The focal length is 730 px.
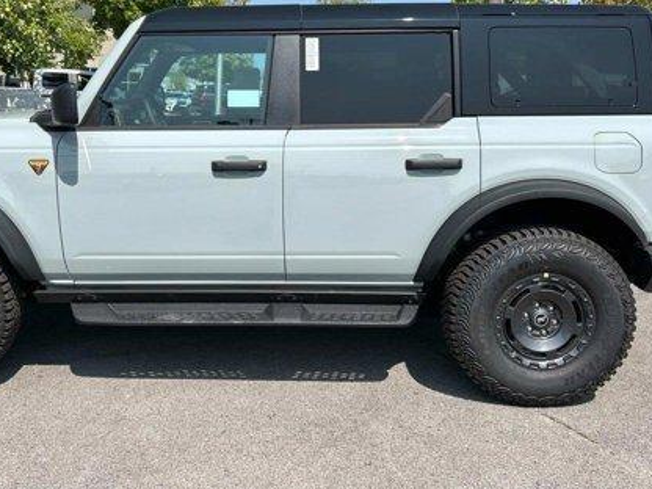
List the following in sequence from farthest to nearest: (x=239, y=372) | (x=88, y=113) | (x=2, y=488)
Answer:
(x=239, y=372) > (x=88, y=113) > (x=2, y=488)

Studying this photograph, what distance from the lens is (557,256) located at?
3.64 metres

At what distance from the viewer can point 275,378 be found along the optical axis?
406cm

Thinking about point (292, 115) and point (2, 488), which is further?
point (292, 115)

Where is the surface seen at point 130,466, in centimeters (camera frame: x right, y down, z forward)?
(-82, 93, 306)

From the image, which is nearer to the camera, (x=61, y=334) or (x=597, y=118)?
(x=597, y=118)

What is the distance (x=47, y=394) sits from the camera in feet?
12.2

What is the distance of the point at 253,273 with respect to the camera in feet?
12.0

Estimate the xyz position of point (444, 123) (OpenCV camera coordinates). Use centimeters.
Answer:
(57, -60, 359)

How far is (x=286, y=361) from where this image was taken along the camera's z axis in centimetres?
430

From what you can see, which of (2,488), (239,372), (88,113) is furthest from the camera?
(239,372)

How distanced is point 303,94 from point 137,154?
87cm

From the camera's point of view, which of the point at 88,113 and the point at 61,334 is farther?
the point at 61,334

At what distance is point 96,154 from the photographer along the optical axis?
3.46m

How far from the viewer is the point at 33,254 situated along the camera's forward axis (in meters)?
3.54

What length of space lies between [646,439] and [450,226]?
129cm

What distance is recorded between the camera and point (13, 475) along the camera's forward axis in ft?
9.64

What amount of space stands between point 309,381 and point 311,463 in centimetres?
89

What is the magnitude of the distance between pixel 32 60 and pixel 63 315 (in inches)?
443

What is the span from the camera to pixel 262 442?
332 cm

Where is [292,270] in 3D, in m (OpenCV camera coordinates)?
(-0.17, 0.13, 3.65)

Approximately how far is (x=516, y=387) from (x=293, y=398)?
1.11 m

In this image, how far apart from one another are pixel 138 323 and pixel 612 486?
7.30 feet
